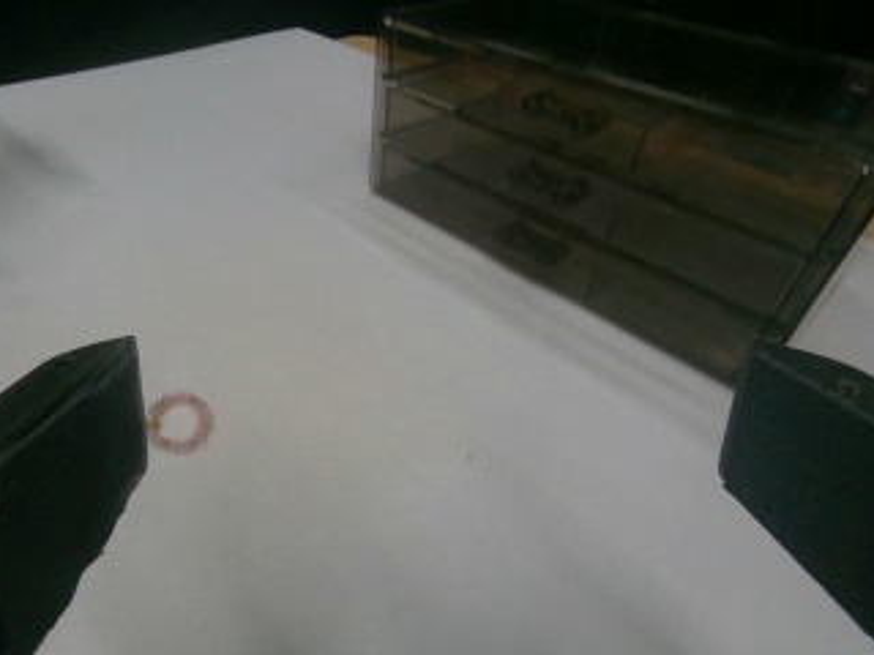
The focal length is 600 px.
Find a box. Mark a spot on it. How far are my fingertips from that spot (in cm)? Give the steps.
Where the fingertips would meet: at (417, 361), depth: about 11.2 cm
Box: at (662, 156), depth: about 23.5 cm
Ahead = object depth - fingertip depth = 23.5 - 11.2 = 12.3 cm
Right of the fingertips: about 10.7 cm
Down from the fingertips: about -7.4 cm
Straight-line distance = sqrt(ahead^2 + right^2 + down^2) = sqrt(12.3^2 + 10.7^2 + (-7.4)^2) = 17.9 cm
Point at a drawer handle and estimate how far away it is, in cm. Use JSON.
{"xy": [547, 105], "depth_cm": 26.2}
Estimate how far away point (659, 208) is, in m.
0.24
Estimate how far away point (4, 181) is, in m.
0.36
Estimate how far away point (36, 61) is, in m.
0.54
